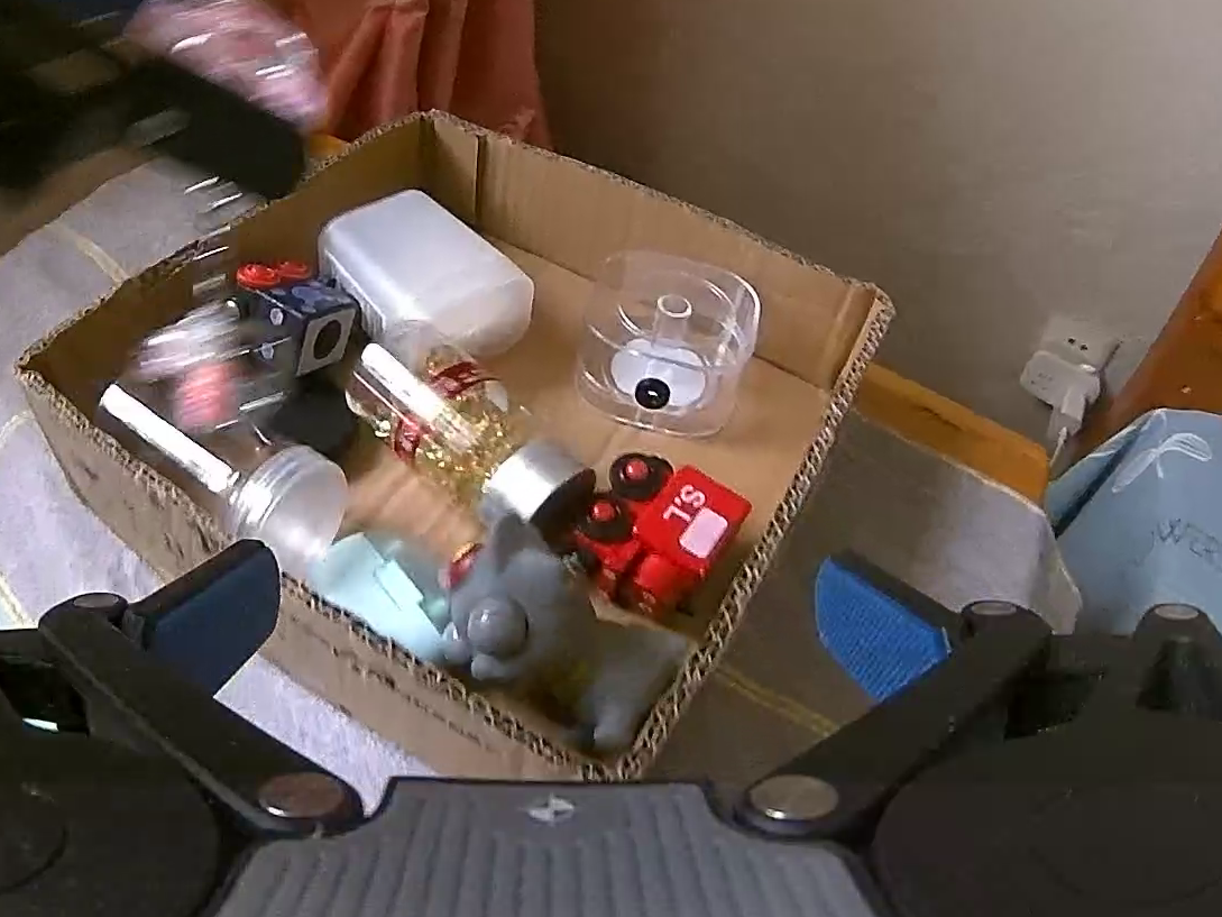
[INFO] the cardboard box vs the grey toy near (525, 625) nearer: the grey toy
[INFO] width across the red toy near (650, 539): 0.045 m
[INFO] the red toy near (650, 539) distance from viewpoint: 0.276 m
